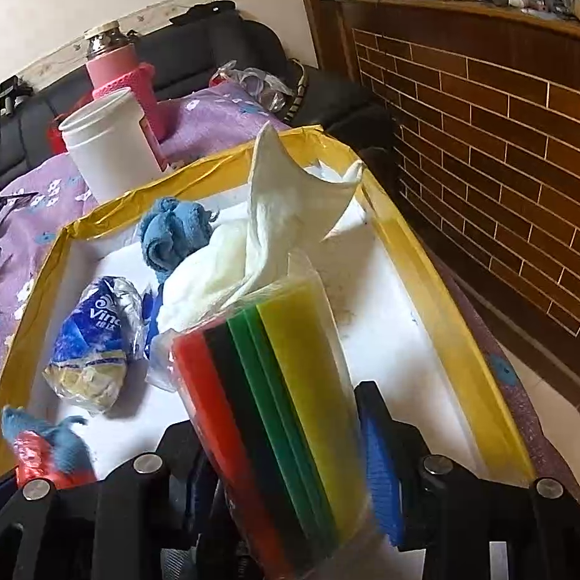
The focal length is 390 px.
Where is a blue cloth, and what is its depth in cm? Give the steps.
Location: (174, 227)
Edges: (143, 255), (201, 205)
Apparent size = √((201 − 143)² + (255 − 205)²) = 77 px
Physical size ≈ 4.5 cm
Depth = focal length × physical size ÷ apparent size = 390 × 4.5 ÷ 77 = 22.8 cm
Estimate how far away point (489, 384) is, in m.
0.11
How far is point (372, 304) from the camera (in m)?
0.19
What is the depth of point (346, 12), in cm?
100.5
